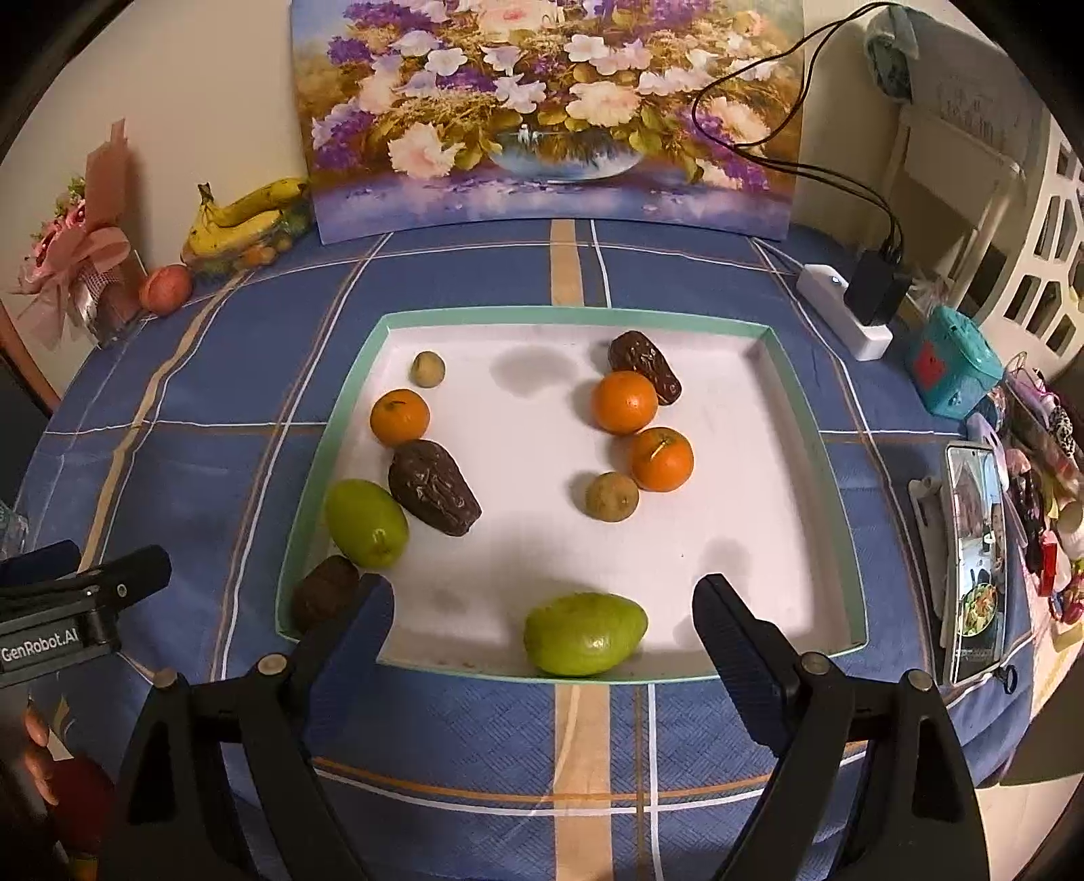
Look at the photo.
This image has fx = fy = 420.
Input: Width of the wrinkled brown date at x=427, y=481 greater than 7 cm?
Output: No.
Input: Tell me: the white tray or the flower painting, which is nearer the camera?
Output: The white tray.
Input: Report the point-to-point distance between the flower painting at x=415, y=129 and the white tray at x=758, y=515.
Output: Around 48.4 cm.
Input: How far does the wrinkled brown date at x=427, y=481 lie from the point of view of this shot?
Output: Around 19.9 cm.
